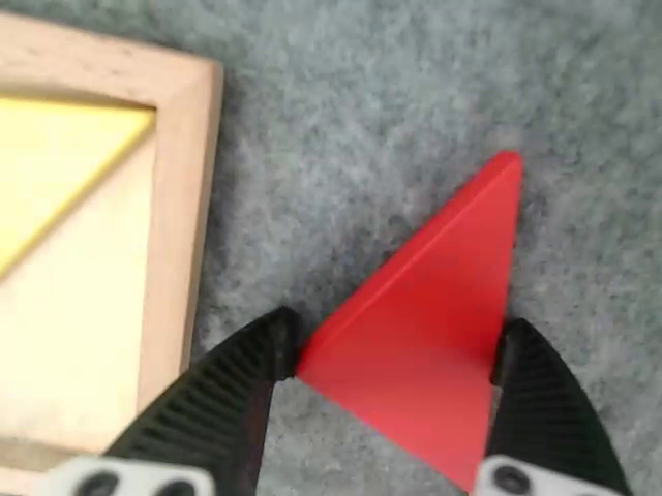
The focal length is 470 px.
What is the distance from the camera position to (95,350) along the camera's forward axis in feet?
0.380

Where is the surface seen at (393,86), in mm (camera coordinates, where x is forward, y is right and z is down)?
(91, 13, -30)

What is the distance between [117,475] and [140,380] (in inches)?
1.55

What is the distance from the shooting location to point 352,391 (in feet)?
0.374

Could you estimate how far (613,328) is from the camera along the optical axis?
0.111 m

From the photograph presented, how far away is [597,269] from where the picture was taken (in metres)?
0.105

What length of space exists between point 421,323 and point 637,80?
0.211 feet

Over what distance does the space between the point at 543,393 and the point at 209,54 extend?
9.1 centimetres

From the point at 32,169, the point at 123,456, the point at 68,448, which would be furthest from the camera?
the point at 68,448

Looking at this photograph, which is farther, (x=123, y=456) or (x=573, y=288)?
(x=573, y=288)

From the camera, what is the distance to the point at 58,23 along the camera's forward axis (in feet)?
0.292

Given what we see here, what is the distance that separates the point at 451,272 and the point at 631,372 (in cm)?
5.8

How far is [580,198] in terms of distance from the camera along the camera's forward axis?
9.9cm

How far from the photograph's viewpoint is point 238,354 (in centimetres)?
10.1

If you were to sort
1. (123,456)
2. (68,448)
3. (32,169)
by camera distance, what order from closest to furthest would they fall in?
(123,456) → (32,169) → (68,448)

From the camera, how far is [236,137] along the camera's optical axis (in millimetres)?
96

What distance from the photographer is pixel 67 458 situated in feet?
0.419

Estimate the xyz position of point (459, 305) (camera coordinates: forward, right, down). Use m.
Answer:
(0.104, 0.030, 0.014)

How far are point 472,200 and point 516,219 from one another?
0.011 m

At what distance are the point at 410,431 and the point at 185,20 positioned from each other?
107mm

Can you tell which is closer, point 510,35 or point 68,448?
point 510,35

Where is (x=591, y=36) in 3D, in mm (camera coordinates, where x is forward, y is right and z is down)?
(87, 49, -38)
